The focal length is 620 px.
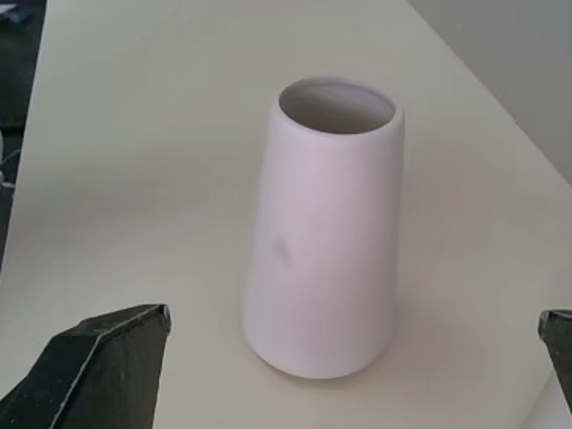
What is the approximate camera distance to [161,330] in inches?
3.88

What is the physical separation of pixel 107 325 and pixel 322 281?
7.71 inches

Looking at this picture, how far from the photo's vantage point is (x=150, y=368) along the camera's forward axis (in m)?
0.093

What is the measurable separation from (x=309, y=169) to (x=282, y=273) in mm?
55

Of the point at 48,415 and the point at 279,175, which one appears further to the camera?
the point at 279,175

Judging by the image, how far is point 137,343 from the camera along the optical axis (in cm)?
8.6

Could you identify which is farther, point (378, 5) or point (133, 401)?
point (378, 5)

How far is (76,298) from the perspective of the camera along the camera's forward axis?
13.92 inches

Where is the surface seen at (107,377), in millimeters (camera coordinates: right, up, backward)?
(-22, -20, -75)

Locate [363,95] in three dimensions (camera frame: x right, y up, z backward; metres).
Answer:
(0.034, 0.051, -0.273)

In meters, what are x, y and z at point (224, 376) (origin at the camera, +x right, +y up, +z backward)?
(-0.031, -0.083, -0.315)

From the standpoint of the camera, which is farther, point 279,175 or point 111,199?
point 111,199

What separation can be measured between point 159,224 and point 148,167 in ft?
0.213

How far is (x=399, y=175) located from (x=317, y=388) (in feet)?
0.390

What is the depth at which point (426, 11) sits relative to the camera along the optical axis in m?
0.720

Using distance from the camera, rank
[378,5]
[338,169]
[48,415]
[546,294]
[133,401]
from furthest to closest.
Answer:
[378,5], [546,294], [338,169], [133,401], [48,415]

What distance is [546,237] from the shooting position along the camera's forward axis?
0.419 meters

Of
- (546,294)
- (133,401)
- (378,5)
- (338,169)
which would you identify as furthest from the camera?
(378,5)

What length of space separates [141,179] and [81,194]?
0.042m

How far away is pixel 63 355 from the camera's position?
73mm

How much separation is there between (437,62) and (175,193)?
0.320 metres

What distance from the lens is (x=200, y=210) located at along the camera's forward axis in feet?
1.377

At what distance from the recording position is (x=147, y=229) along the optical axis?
0.403 meters
